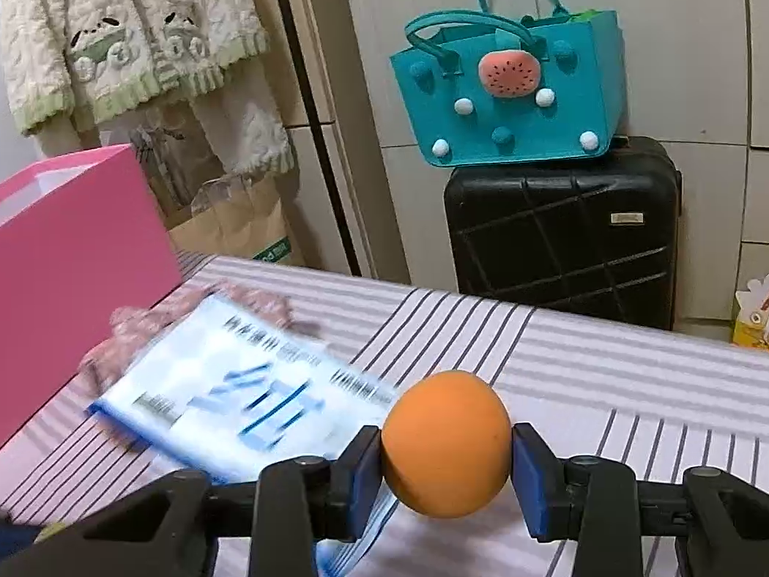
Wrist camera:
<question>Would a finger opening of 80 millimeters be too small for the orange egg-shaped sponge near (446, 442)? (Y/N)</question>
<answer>N.</answer>
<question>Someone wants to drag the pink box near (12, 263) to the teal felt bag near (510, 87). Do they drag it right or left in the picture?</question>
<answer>right</answer>
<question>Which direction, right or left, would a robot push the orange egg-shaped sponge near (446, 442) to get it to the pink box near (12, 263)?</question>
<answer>left</answer>
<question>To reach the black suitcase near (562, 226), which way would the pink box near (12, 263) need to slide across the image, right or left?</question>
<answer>right</answer>
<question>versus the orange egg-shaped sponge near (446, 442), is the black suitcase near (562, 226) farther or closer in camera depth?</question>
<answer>farther</answer>
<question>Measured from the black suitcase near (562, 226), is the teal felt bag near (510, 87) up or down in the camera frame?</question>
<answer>up</answer>
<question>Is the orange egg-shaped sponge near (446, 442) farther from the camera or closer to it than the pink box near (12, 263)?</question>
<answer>closer</answer>
